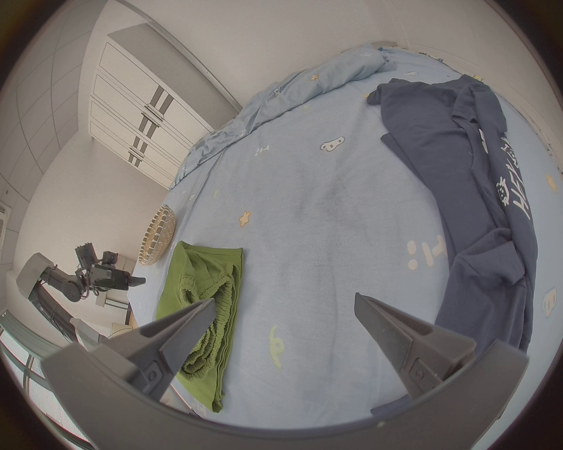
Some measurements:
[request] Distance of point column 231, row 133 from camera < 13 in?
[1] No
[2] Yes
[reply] 1
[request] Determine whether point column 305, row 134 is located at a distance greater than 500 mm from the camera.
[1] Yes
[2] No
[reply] 2
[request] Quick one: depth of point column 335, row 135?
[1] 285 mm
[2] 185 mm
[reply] 1
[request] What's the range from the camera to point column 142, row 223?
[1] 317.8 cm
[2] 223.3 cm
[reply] 2
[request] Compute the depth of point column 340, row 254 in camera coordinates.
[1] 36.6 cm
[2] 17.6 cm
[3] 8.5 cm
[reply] 2
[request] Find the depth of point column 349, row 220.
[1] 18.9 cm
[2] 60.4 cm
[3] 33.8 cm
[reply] 1
